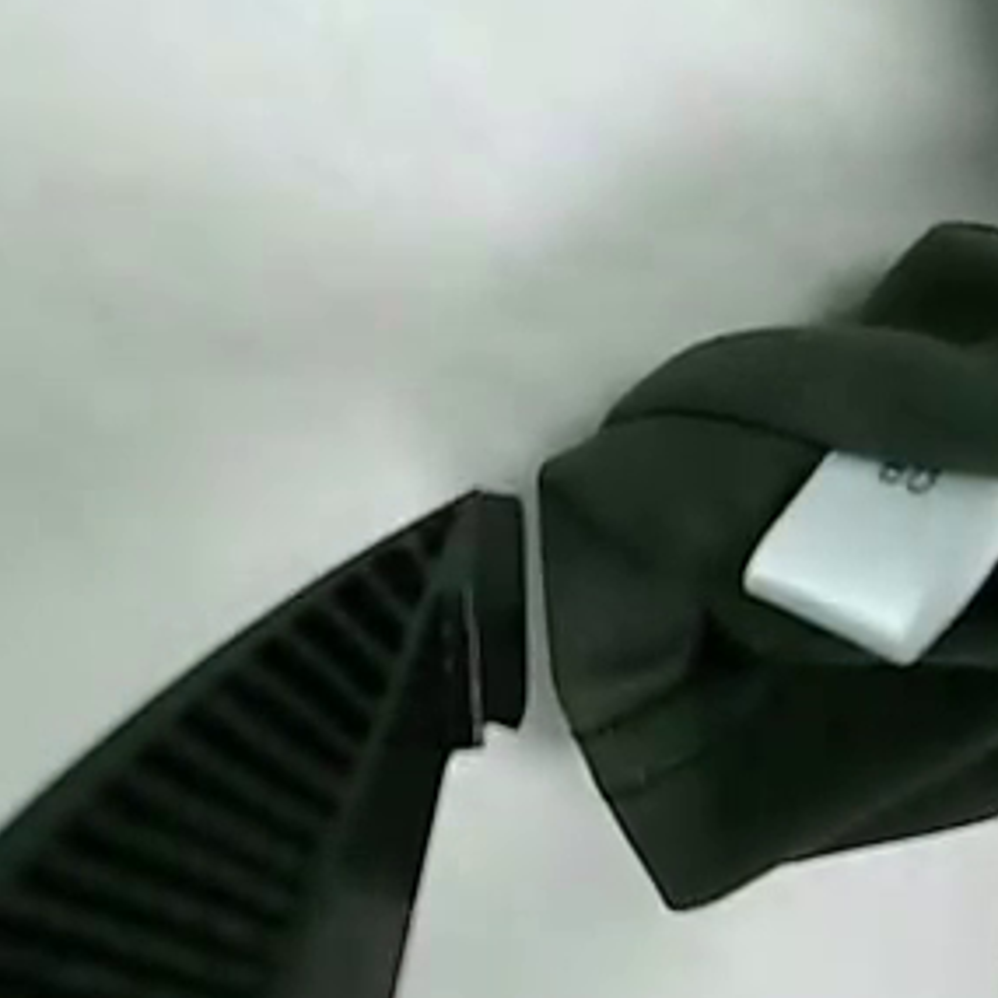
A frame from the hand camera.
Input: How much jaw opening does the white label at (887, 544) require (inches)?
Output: 0.6 in
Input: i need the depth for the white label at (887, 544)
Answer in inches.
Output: 4.6 in
